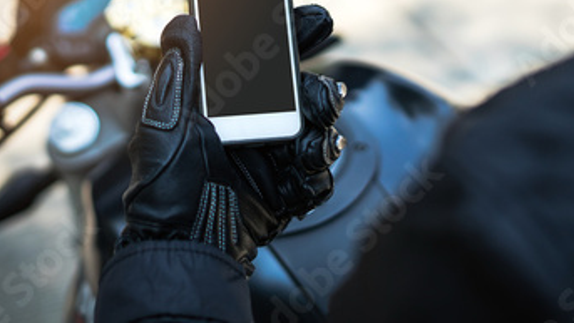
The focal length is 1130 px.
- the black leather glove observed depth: 29.0 inches
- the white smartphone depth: 29.9 inches
